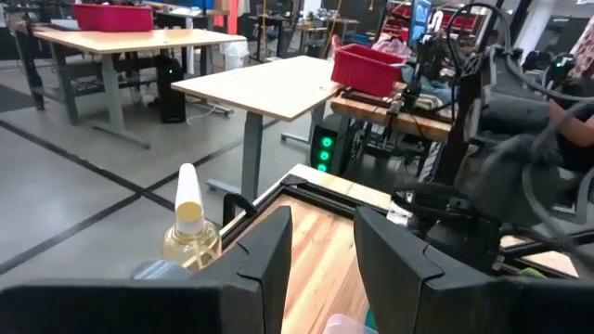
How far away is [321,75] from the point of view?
242.2 centimetres

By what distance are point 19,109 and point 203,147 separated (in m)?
2.036

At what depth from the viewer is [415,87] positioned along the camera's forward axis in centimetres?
171.7

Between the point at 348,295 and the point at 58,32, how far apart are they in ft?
10.598

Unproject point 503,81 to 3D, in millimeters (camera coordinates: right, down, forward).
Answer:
(248, -107, 361)

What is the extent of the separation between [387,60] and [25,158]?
9.661ft

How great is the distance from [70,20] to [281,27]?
316.2 centimetres

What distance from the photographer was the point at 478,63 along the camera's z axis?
0.501m

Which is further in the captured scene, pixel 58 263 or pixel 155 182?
pixel 155 182

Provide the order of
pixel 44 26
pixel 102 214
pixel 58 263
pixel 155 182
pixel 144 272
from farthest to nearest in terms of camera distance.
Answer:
1. pixel 44 26
2. pixel 155 182
3. pixel 102 214
4. pixel 58 263
5. pixel 144 272

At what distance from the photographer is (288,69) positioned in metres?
2.493

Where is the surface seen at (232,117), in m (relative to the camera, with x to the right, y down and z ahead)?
(-0.825, -0.645, 3.723)

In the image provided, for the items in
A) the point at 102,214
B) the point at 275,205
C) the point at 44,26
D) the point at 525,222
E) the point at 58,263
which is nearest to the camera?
the point at 525,222

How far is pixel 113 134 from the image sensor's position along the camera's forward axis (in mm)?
2890

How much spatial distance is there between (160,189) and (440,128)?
194.8 centimetres

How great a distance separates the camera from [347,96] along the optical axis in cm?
190.8

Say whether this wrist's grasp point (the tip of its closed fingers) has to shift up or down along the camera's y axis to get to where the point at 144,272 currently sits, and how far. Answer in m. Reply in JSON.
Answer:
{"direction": "down", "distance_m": 0.063}

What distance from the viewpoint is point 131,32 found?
2893 millimetres

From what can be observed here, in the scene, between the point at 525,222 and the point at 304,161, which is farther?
the point at 304,161

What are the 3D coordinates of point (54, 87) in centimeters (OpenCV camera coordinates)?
(-266.3, -89.0, 323.2)

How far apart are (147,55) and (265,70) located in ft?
6.254

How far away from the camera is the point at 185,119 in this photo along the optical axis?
3.421 meters

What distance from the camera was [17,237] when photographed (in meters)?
1.675

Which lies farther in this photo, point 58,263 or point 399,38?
point 399,38

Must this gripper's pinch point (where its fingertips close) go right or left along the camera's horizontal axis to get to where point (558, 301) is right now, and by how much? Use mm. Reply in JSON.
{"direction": "right", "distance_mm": 21}

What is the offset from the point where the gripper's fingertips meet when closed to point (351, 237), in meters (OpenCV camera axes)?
(0.114, 0.144, 0.606)

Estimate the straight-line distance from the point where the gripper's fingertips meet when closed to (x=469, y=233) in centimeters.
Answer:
27.5
